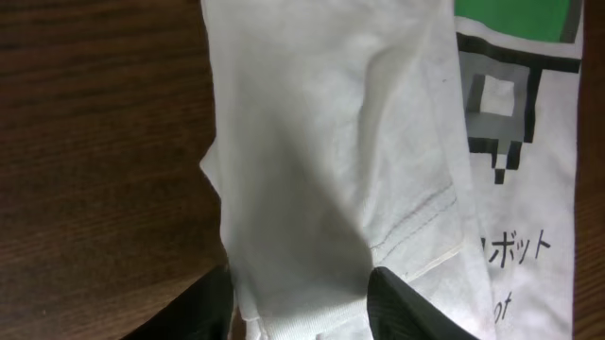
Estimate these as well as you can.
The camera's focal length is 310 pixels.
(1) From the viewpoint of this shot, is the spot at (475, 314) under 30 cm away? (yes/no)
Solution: Yes.
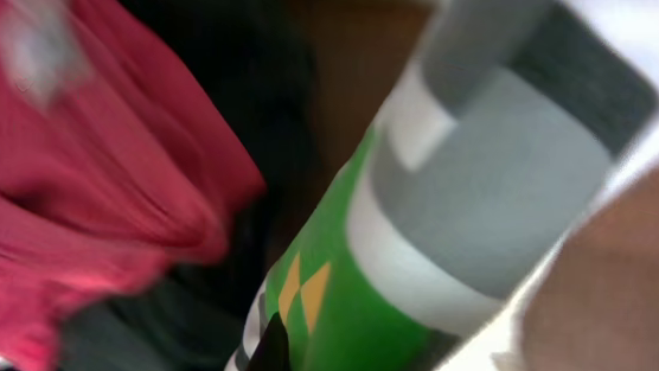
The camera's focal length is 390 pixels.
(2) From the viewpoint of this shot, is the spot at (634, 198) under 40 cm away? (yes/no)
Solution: Yes.
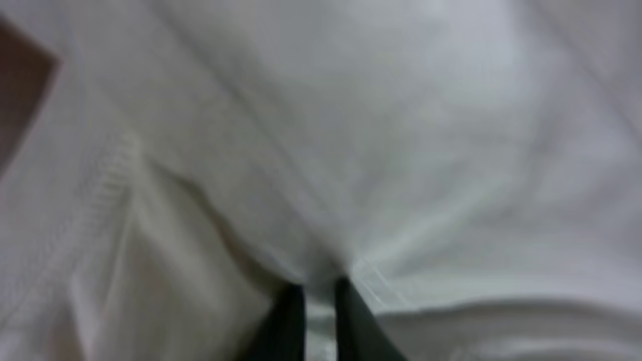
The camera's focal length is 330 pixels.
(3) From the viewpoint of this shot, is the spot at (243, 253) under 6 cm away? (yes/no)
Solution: No.
